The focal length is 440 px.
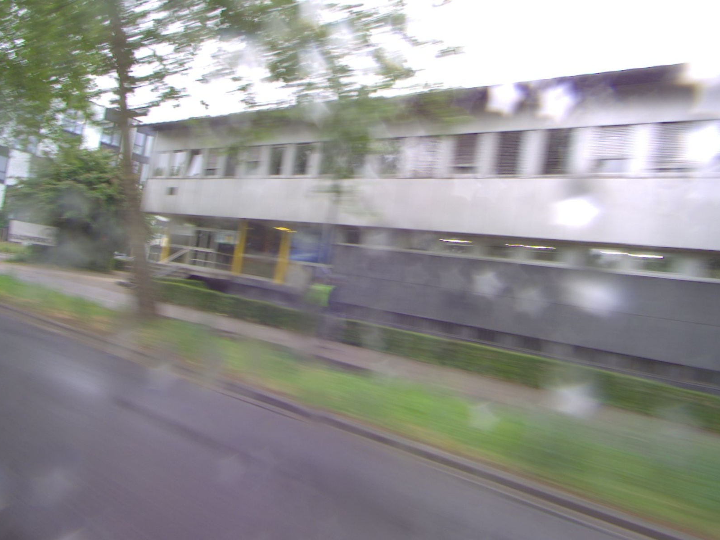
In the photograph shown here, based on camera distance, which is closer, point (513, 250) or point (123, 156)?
point (123, 156)

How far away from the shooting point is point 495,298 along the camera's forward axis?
15.2 metres

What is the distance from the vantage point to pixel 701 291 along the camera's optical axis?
40.5 feet

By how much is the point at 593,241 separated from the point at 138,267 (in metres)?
12.3

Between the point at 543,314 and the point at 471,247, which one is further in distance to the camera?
the point at 471,247

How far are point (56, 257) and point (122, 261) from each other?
26.7ft

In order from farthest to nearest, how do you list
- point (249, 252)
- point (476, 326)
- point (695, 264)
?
1. point (249, 252)
2. point (476, 326)
3. point (695, 264)

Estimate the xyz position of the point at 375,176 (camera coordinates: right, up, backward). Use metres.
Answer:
(0.25, 1.51, -7.52)

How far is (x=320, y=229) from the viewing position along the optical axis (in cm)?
1982

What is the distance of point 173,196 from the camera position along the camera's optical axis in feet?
80.0

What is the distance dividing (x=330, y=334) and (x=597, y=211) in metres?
8.83

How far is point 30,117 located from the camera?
21.8 m

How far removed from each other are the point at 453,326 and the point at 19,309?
12.6 m

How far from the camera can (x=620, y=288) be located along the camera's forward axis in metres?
13.3

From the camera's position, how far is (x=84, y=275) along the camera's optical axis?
23.0 meters

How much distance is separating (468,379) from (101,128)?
10.2 meters

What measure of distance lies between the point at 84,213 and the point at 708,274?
102 ft

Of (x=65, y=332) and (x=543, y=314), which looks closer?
(x=65, y=332)

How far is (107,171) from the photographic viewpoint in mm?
28953

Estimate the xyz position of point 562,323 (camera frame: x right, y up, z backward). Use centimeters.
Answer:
(634, -162, -1404)

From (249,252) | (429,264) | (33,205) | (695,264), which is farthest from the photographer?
(33,205)

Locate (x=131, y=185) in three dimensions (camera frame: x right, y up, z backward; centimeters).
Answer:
(-428, 152, -824)

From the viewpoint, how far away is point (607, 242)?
43.3 ft
